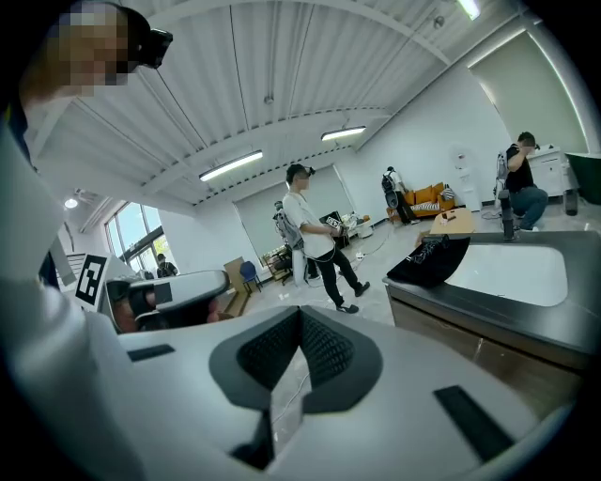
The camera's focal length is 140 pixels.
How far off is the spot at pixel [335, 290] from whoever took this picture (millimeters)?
1419 millimeters.

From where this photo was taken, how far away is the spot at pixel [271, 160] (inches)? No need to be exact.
Maybe 132 inches.

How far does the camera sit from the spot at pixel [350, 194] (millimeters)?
4478 millimeters or so.

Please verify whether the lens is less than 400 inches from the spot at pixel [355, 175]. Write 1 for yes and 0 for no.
1

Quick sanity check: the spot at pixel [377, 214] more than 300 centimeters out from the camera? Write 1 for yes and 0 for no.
1

